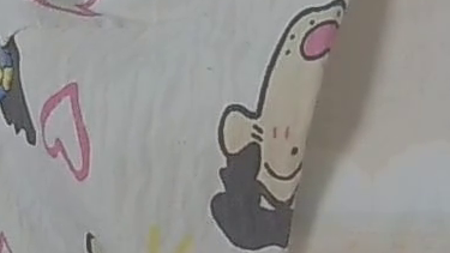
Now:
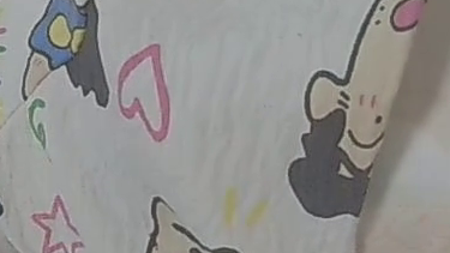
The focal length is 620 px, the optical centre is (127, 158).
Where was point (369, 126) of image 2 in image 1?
[285, 158]
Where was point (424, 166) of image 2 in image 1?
[349, 193]
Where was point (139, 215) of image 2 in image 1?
[76, 251]
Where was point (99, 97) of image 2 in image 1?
[28, 136]
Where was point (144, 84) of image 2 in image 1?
[64, 124]
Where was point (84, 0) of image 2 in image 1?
[6, 40]
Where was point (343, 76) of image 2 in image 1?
[255, 109]
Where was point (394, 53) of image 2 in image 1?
[305, 83]
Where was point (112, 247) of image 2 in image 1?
out of view
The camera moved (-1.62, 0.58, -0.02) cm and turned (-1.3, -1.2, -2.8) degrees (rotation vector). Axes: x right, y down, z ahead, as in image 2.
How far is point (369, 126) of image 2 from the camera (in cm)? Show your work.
Same point in image 1: (285, 158)
Lens distortion: too large to triangulate
Depth ≈ 13.1 cm
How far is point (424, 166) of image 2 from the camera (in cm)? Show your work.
Same point in image 1: (349, 193)
Lens distortion: too large to triangulate
Depth ≈ 13.8 cm
